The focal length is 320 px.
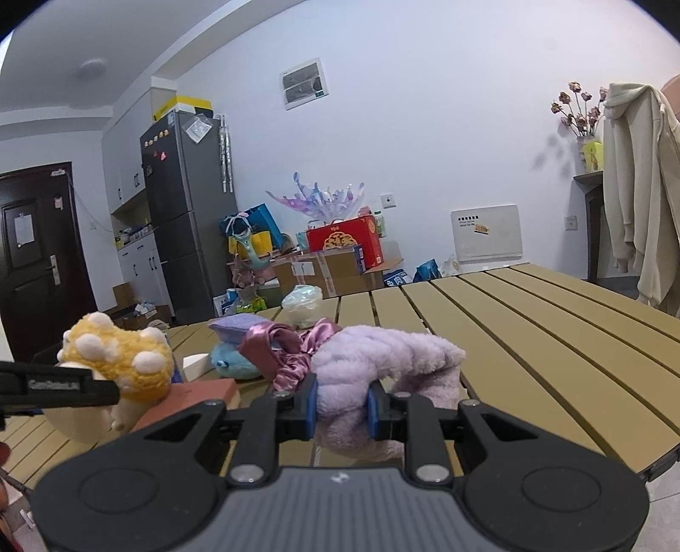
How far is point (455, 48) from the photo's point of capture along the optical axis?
4.810 feet

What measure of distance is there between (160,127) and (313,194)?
1.386m

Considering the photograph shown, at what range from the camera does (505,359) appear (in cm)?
26.1

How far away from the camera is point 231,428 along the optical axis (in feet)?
0.282

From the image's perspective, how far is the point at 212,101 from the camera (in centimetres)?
226.0

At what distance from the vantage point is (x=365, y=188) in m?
2.049

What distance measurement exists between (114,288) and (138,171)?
1.382 meters

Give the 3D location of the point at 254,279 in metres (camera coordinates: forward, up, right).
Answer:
(2.225, 0.197, -0.627)

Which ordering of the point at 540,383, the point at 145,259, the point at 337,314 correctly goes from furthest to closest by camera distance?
the point at 145,259, the point at 337,314, the point at 540,383

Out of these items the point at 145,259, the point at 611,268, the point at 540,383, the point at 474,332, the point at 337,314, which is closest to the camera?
the point at 540,383

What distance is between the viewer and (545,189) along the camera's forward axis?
1574 mm

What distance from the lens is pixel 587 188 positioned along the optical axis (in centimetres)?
143.7

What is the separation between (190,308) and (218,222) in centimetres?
71.7

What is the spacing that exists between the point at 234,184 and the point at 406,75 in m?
1.638

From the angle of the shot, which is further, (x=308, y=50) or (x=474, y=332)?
(x=308, y=50)

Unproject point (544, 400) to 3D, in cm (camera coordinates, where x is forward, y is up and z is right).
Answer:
(18.9, -6.8, 14.9)

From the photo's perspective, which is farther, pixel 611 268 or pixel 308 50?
pixel 308 50

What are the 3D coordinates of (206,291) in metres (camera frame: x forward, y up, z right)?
(2.166, 0.115, -0.985)

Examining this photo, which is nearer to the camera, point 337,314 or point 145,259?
point 337,314

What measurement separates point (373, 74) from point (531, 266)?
193.3 centimetres

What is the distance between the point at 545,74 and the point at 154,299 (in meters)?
3.911

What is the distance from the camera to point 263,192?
2362 mm

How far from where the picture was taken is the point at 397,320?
0.427 meters
